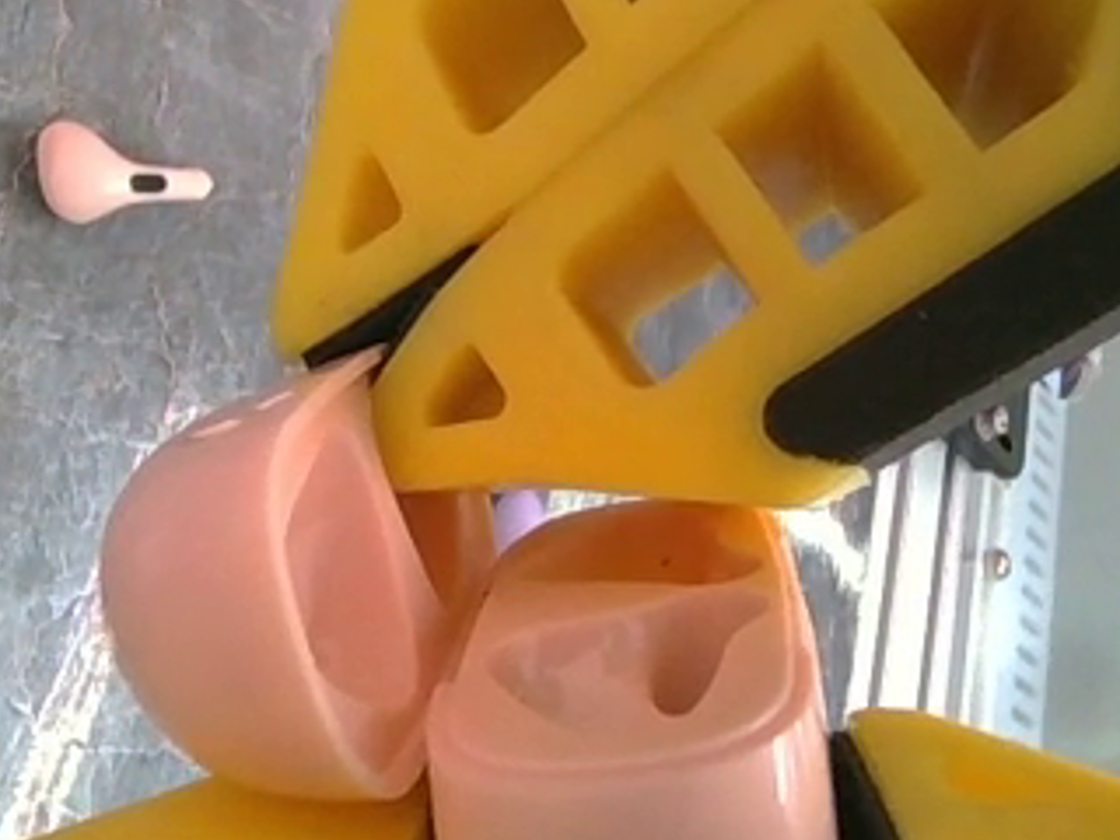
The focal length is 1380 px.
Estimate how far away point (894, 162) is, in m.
0.074
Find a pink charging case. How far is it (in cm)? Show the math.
Location: (628, 722)
Opposite edges: (438, 828), (828, 789)
Size in the image = √((828 − 438)² + (828 − 789)²) = 392 px
True size ≈ 1.9 cm
Distance = focal length × true size / size in the image = 1380 × 1.9 / 392 = 6.7 cm
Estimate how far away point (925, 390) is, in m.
0.072
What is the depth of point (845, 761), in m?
0.078
